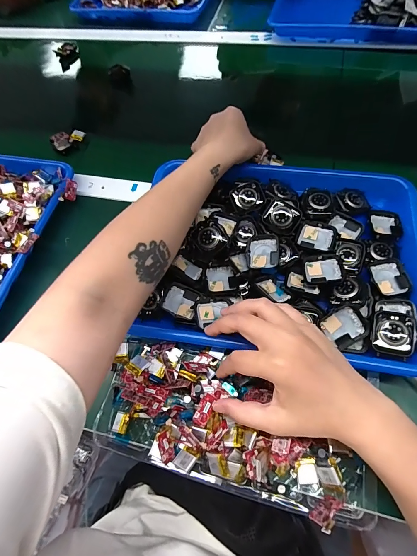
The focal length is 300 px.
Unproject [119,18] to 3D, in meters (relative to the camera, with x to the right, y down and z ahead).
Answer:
(-0.206, -0.599, 0.697)

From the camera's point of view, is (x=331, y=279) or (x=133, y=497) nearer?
(x=331, y=279)

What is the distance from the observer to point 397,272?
0.325m

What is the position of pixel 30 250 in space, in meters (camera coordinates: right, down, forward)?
(-0.235, -0.037, 0.400)

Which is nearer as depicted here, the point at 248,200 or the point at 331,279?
the point at 331,279

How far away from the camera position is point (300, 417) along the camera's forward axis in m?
0.234

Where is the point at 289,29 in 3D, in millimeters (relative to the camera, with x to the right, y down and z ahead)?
(161, -494, 599)

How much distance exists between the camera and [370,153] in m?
1.970

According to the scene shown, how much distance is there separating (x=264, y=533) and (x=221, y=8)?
102.8cm

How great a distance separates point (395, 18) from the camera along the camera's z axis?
541 millimetres

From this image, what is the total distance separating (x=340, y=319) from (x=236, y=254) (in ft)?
0.424

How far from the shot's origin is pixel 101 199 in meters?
0.467

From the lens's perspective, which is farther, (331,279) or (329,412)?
(331,279)

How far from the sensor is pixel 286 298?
33.0 cm

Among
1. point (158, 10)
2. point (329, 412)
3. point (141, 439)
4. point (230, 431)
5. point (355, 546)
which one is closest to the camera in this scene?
point (329, 412)

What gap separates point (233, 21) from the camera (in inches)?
28.87

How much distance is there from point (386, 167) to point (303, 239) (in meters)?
1.996

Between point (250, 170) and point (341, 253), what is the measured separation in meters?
0.156

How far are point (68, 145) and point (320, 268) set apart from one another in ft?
1.534

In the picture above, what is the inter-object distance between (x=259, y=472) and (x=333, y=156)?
7.359 feet

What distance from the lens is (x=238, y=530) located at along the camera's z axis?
12.98 inches

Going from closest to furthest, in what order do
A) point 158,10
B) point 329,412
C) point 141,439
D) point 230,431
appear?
point 329,412, point 230,431, point 141,439, point 158,10

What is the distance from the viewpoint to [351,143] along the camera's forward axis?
2000mm
